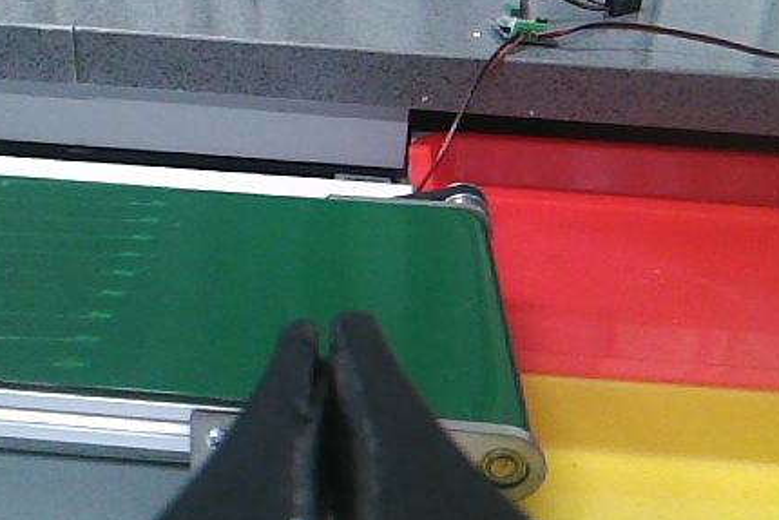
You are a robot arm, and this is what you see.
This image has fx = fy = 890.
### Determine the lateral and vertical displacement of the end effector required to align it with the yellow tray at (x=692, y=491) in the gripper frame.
5.7 in right, then 7.3 in down

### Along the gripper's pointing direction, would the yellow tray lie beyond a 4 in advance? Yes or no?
yes

